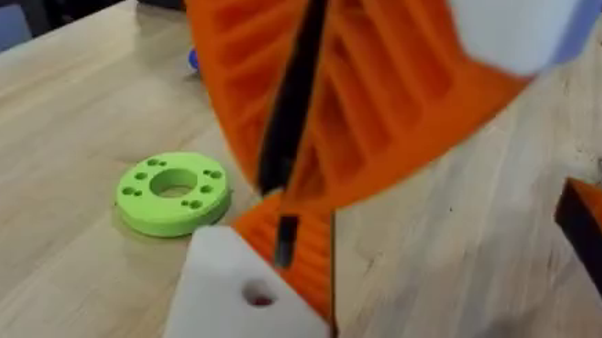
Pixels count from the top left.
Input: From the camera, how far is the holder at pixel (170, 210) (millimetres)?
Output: Around 387 mm.
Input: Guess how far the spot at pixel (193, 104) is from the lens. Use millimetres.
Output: Around 552 mm.
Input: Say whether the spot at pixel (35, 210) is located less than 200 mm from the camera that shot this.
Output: No.
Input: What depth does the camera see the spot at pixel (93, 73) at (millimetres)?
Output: Around 600 mm.
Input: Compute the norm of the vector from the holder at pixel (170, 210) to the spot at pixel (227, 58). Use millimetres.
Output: Around 278 mm.
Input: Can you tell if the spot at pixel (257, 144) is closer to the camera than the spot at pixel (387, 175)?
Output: No.
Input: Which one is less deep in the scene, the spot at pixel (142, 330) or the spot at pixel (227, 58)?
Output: The spot at pixel (227, 58).
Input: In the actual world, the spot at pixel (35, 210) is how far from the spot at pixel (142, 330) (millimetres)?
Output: Around 158 mm.
